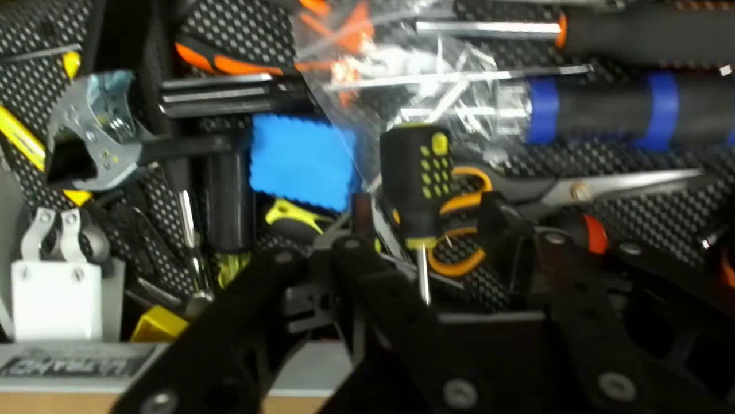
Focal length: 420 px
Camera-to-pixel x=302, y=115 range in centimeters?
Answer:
28.3
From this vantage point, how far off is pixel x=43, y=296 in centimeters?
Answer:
32.2
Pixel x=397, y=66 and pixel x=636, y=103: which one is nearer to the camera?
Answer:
pixel x=636, y=103
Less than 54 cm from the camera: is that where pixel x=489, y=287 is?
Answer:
yes
